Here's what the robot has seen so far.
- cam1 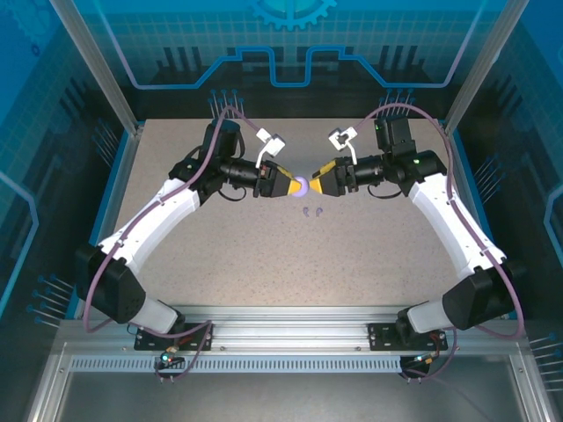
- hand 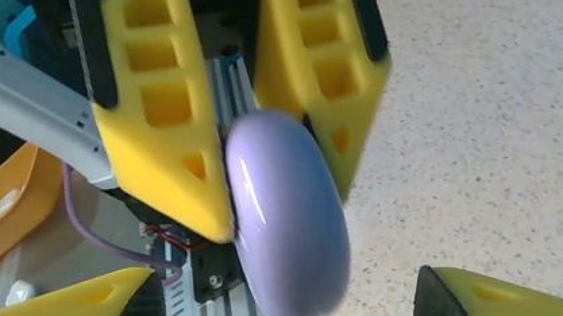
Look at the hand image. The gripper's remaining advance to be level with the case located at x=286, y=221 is 1 cm.
